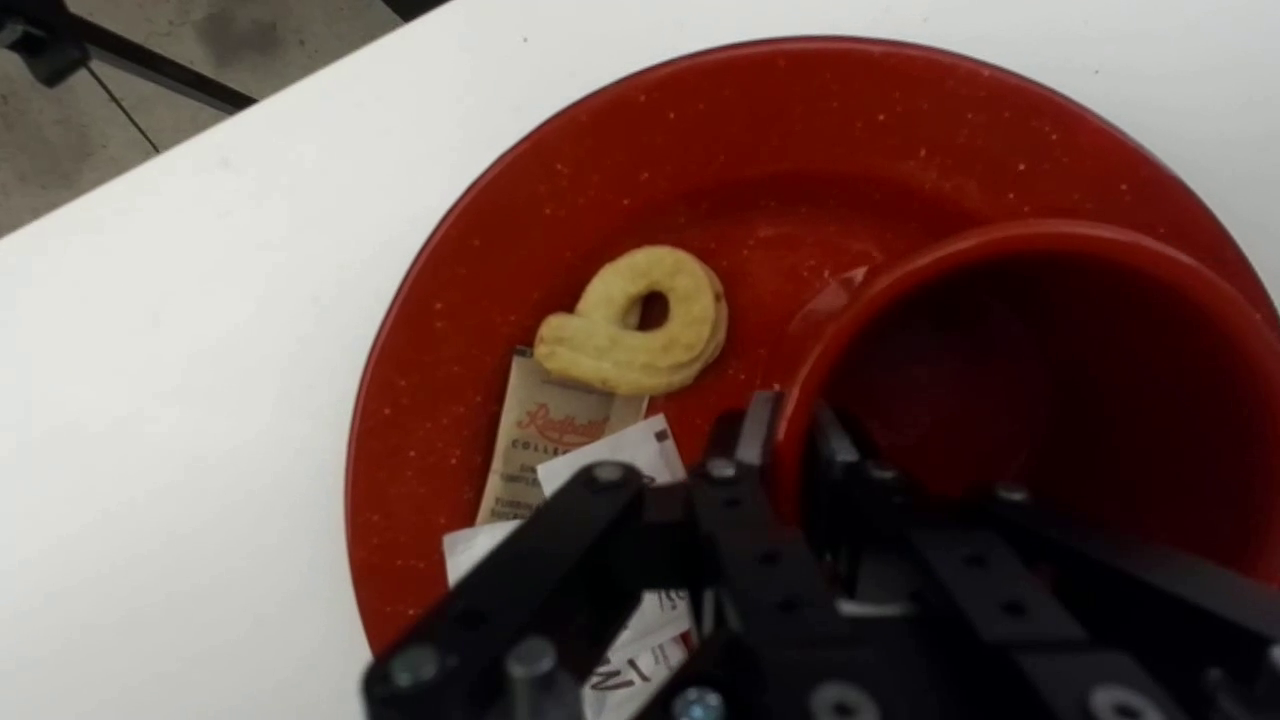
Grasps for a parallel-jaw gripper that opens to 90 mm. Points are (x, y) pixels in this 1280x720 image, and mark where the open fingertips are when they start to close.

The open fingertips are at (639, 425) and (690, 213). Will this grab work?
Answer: Yes

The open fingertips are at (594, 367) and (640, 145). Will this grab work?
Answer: No

